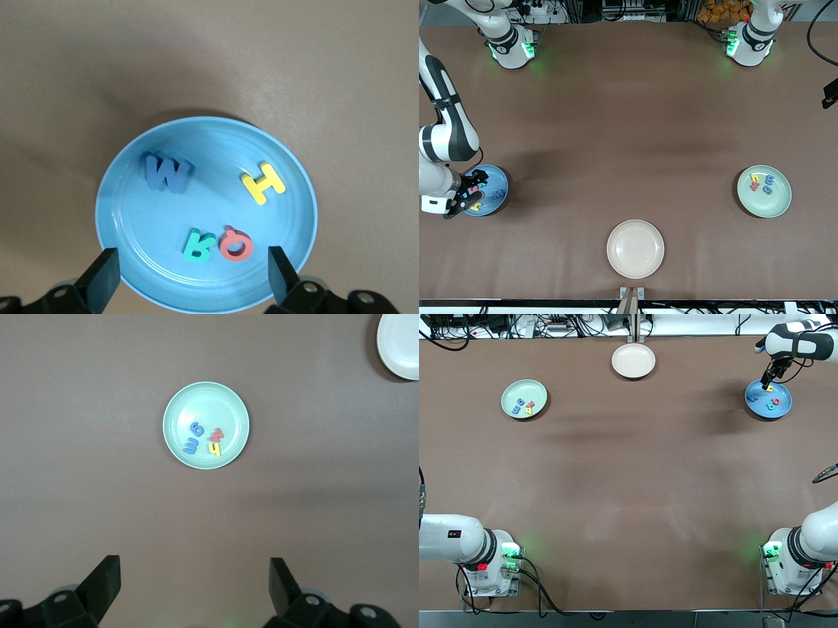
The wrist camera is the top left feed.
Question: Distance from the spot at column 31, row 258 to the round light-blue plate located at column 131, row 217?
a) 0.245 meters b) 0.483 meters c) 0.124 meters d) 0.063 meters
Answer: c

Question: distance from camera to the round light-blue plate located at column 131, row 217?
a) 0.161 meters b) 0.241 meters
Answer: b

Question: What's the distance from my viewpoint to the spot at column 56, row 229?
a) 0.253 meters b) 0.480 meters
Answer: a

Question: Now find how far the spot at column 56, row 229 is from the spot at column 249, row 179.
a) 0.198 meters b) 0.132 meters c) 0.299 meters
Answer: a

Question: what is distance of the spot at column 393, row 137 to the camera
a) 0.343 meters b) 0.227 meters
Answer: b

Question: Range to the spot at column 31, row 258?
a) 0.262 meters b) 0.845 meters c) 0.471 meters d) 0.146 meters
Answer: a

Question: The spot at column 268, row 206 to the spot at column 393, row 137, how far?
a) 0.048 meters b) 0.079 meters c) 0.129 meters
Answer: c

